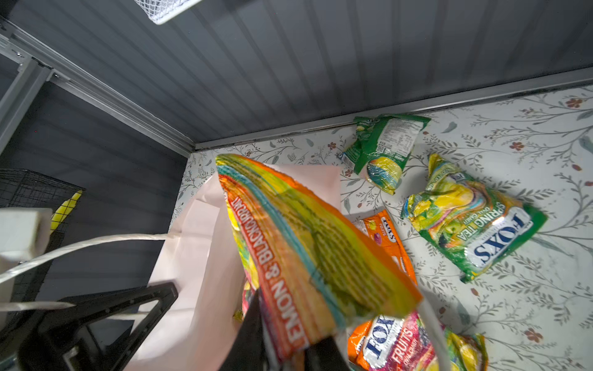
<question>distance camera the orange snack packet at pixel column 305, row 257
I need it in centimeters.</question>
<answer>Roughly 7.5 cm.</answer>
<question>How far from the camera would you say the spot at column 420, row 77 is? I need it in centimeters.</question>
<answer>About 37.7 cm.</answer>
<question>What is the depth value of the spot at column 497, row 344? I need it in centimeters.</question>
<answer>27.4 cm, roughly.</answer>
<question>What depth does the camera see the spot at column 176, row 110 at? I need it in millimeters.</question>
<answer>Estimated at 561 mm.</answer>
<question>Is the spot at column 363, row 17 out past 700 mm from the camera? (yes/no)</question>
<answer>No</answer>
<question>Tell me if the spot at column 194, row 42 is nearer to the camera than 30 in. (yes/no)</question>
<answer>Yes</answer>
